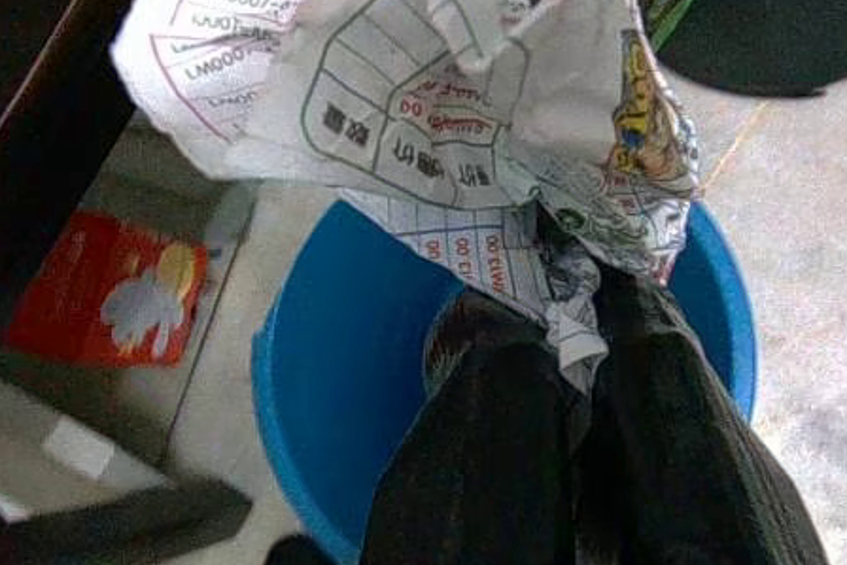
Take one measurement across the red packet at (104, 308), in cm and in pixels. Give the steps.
Real size ~ 11.5 cm
Edge pixels: (88, 361), (132, 225)
Apparent size = sqrt((132 - 88)**2 + (361 - 225)**2) = 143 px
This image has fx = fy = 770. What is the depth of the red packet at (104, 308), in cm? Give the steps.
Depth = focal length * real size / apparent size = 770 * 11.5 / 143 = 61.9 cm
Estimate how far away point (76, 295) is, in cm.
60.3
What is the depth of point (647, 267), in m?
0.083
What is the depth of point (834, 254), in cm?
62.2
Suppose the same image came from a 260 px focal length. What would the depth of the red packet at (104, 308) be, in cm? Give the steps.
Depth = focal length * real size / apparent size = 260 * 11.5 / 143 = 20.9 cm
